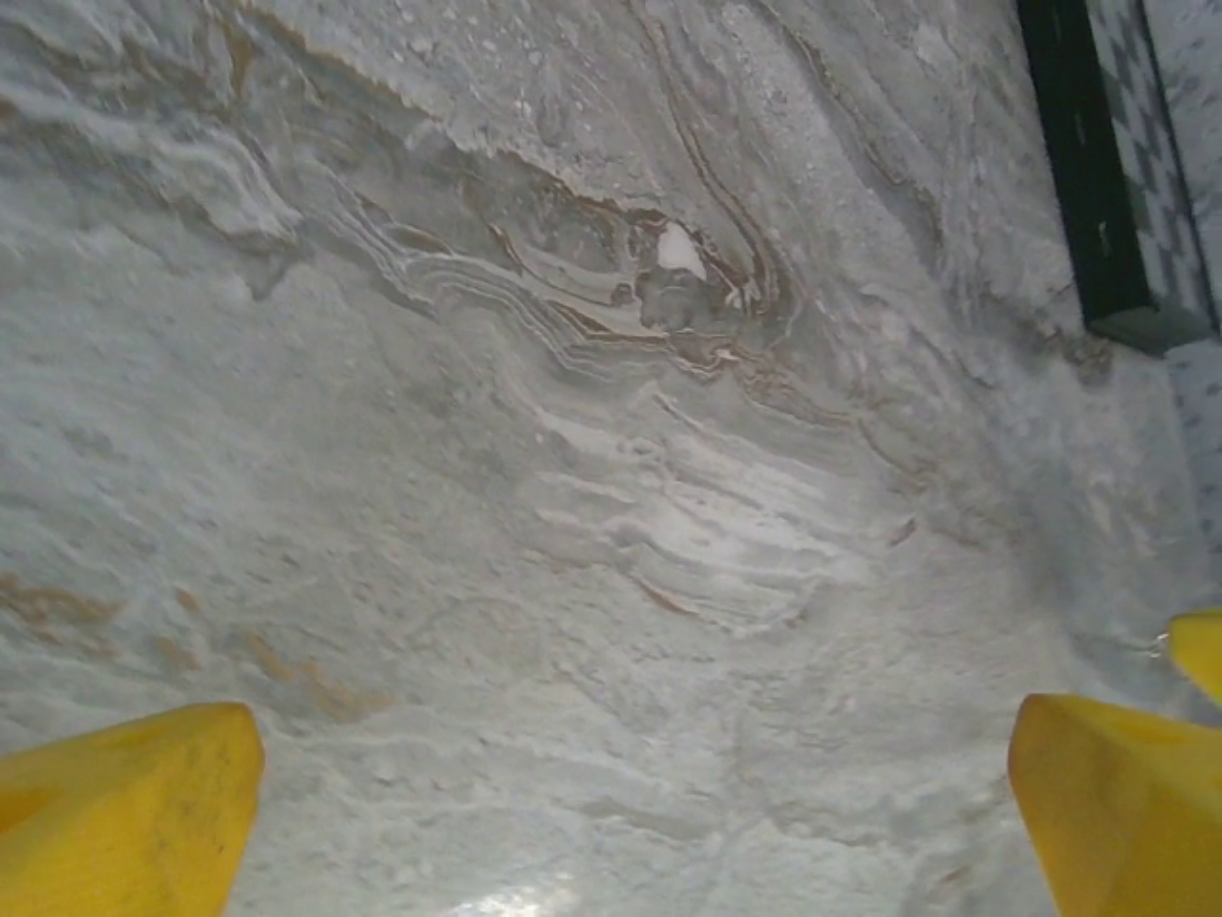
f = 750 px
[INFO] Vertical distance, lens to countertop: 158 mm
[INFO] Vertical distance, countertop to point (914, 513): 0 mm
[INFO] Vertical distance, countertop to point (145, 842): 71 mm
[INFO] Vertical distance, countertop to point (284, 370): 0 mm
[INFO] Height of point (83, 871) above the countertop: 78 mm
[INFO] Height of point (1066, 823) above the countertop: 121 mm
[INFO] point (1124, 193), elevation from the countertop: 39 mm
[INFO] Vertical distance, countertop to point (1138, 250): 40 mm
